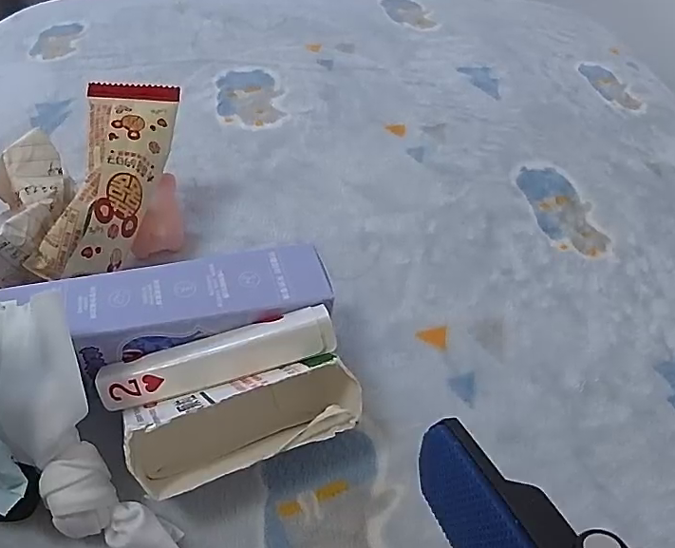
the snack wrapper at [117, 175] distance from viewpoint	247 millimetres
shallower of the purple box at [197, 293] and the twisted tissue at [93, 493]	the twisted tissue
nearer item, the blue-covered table at [520, 232] vs the white carton at [235, 422]	the white carton
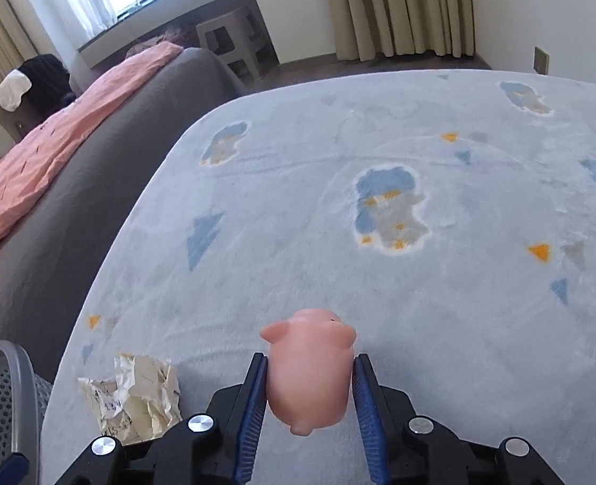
the pig toy at [311, 367] distance from viewpoint	105 millimetres
shallower of the paper at [135, 396] and the point at [461, 27]	the paper at [135, 396]
nearer item, the point at [106, 225] vs the point at [284, 24]	the point at [106, 225]
